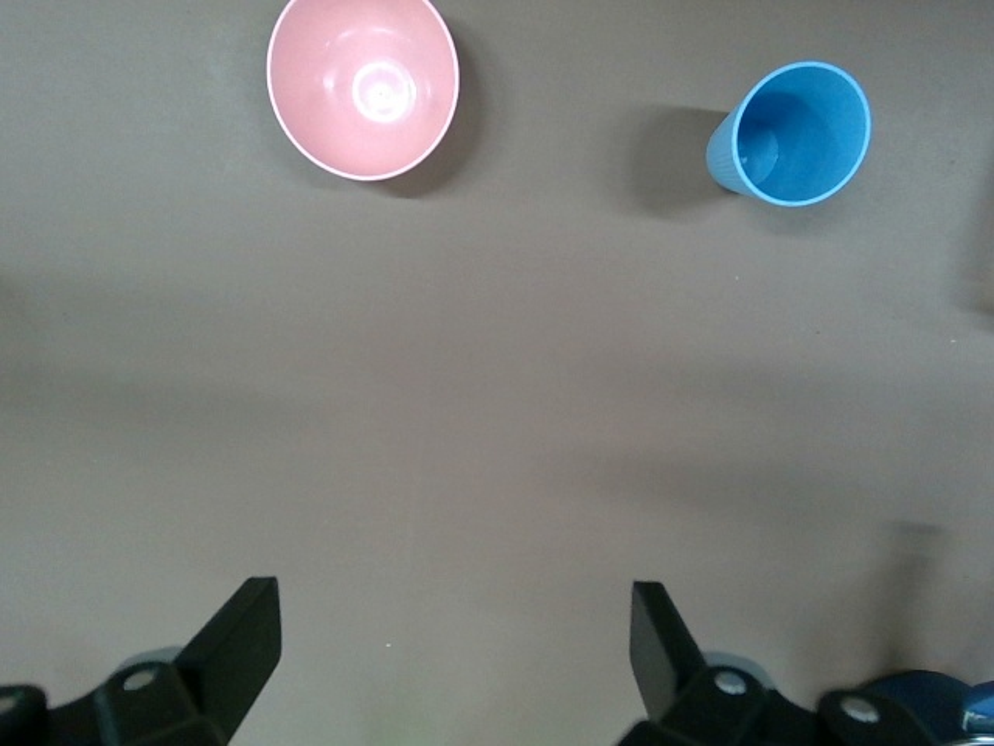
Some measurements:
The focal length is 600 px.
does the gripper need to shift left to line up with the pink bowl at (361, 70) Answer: Yes
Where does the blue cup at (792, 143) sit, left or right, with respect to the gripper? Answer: Right
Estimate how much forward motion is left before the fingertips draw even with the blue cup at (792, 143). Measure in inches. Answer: ~11.6 inches
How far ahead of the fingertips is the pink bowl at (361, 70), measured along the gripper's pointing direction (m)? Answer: ~0.321 metres
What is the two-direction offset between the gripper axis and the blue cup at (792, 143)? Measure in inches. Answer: Right 8.9 inches, then up 7.7 inches
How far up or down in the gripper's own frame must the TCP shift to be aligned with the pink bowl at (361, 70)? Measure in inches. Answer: Up 10.1 inches
